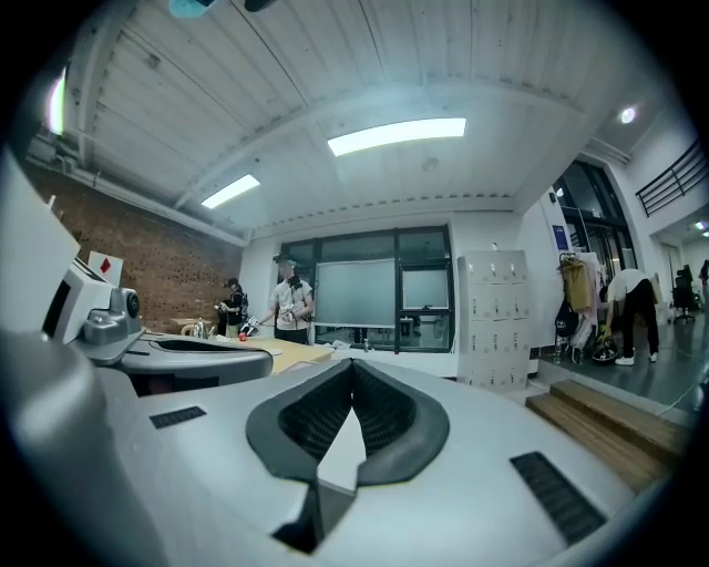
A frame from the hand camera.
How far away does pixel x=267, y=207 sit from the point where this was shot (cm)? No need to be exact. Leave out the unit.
279
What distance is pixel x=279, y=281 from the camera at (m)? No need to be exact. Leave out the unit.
3.54
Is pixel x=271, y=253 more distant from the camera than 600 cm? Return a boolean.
False
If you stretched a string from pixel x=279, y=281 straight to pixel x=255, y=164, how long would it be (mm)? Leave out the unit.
2411
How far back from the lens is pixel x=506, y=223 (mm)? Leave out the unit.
2128
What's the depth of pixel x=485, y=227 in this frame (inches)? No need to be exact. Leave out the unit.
88
